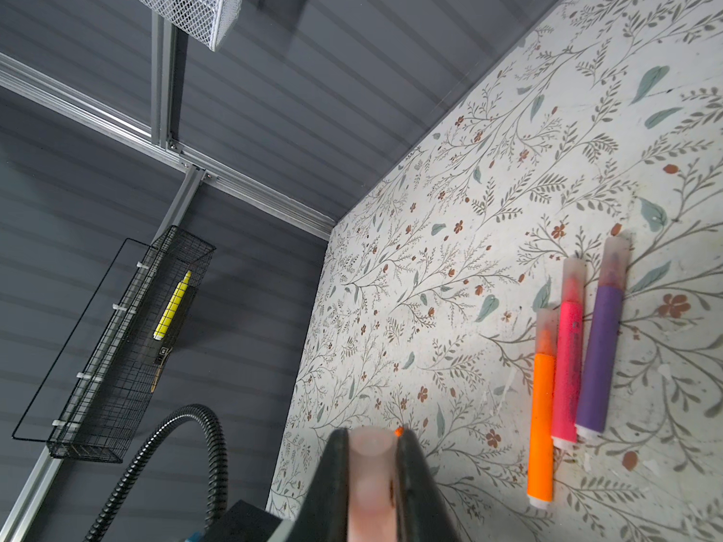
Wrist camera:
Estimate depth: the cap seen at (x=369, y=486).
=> The cap seen at (x=369, y=486) appears at a camera distance of 7.1 centimetres.
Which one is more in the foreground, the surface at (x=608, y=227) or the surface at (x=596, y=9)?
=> Of the surface at (x=608, y=227) and the surface at (x=596, y=9), the camera is closer to the surface at (x=608, y=227).
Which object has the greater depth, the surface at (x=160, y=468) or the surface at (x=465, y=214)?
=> Of the pair the surface at (x=160, y=468) and the surface at (x=465, y=214), the one farther out is the surface at (x=160, y=468).
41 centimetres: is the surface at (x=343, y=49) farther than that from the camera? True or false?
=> True
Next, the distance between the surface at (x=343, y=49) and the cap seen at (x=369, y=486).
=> The real-world distance between the surface at (x=343, y=49) and the cap seen at (x=369, y=486) is approximately 60.8 centimetres.
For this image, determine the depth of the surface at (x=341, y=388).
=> Looking through the camera, the surface at (x=341, y=388) is about 54.9 centimetres away.
